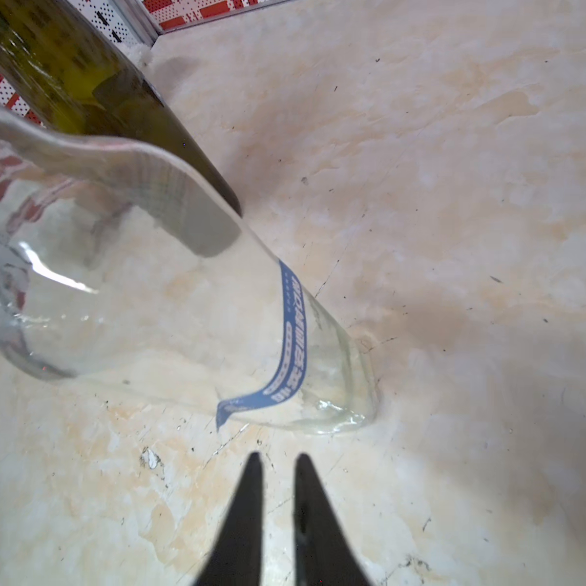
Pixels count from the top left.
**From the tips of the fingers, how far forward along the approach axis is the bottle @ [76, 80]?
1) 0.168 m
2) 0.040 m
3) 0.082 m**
1

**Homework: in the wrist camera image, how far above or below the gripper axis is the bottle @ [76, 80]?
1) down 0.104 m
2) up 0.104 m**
2

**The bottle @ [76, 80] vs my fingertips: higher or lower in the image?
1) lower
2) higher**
2

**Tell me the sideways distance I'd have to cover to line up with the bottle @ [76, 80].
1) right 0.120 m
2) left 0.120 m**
2

